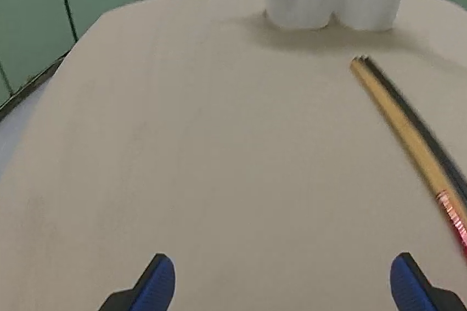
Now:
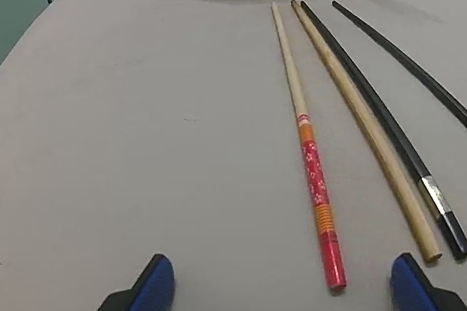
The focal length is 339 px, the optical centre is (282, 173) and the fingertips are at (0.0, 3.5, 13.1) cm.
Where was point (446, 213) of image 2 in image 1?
out of view
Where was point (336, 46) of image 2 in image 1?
[406, 108]
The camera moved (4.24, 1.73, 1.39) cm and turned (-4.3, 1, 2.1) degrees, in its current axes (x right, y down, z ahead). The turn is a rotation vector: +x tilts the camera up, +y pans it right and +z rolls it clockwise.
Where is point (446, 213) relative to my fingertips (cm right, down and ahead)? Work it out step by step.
Match in image 1: out of view, so can't triangulate
Depth by eye ≈ 12.2 cm
Right of the camera ≈ 6.5 cm
Down from the camera ≈ 1.6 cm
Offset = (right, down, depth) - fingertips = (6.5, 1.6, 12.2) - (0.0, 3.5, 13.1) = (6.5, -1.9, -0.9) cm
Between the fingers? no
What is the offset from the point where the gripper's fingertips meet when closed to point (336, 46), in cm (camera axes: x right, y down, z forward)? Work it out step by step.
Match in image 1: (406, 108)
Lens distortion: small
With the camera's turn undone = (406, 108) rotated by (4.3, -1, -2.1) degrees = (399, 77)
Shift in x = 399 - 336 = 63 px
Pixels from centre = 399 - 282 = 117 px
Depth = (focal length * move right - pixels from centre * move ahead) / shift = (339 * 4.24 - 117 * 1.39) / 63 = (1437.36 - 162.63) / 63 = 1274.73 / 63 = 20.2 cm
Right of the camera ≈ 3.4 cm
Down from the camera ≈ -8.1 cm
Offset = (right, down, depth) - fingertips = (3.4, -8.1, 20.2) - (0.0, 3.5, 13.1) = (3.4, -11.6, 7.1) cm
Between the fingers? no
